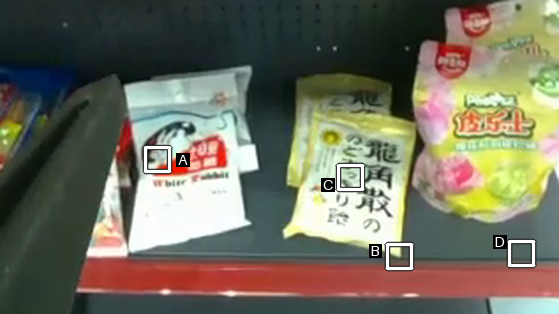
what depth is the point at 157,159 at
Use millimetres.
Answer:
707 mm.
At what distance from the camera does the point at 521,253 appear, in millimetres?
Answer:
That's 654 mm.
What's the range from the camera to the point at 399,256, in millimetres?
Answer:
I'd say 654 mm.
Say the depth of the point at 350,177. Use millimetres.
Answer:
It's about 693 mm away.
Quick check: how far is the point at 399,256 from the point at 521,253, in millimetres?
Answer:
Just about 137 mm.
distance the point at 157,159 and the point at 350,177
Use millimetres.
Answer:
approx 231 mm
